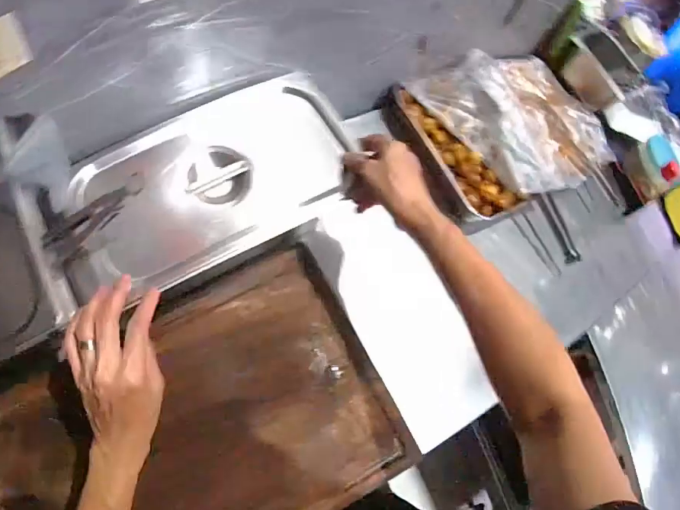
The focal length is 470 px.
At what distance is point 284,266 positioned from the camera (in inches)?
22.69

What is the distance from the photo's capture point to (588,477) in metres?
0.25

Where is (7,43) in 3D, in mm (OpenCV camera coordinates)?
(-239, -176, 266)

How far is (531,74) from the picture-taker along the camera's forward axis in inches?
32.29

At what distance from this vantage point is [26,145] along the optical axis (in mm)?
369

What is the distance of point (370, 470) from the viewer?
497 millimetres

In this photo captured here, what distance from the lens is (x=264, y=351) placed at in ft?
1.75

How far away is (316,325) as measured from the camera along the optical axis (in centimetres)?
54.8

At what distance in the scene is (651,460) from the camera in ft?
2.16

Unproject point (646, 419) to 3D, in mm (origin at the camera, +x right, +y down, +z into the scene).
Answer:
(582, 263, 682)

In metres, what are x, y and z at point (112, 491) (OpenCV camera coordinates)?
(-0.182, 0.196, 0.318)

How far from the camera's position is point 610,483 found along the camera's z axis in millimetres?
237
